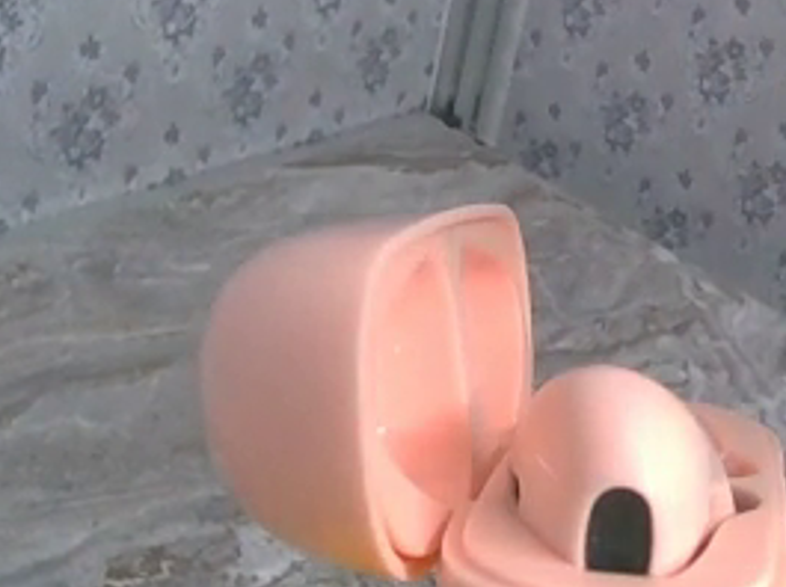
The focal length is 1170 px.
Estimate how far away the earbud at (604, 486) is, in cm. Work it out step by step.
Actual size ~ 1.1 cm
Endpoints: (545, 545), (684, 407)
Size in pixels = sqrt((684 - 545)**2 + (545 - 407)**2) = 196 px
Distance = focal length * actual size / size in pixels = 1170 * 1.1 / 196 = 6.6 cm
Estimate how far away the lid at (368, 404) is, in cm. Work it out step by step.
Actual size ~ 1.9 cm
Endpoints: (360, 223), (377, 569)
Size in pixels = sqrt((377 - 360)**2 + (569 - 223)**2) = 346 px
Distance = focal length * actual size / size in pixels = 1170 * 1.9 / 346 = 6.4 cm
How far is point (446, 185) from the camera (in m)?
0.74
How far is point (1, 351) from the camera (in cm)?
51.0
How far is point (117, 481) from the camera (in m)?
0.46
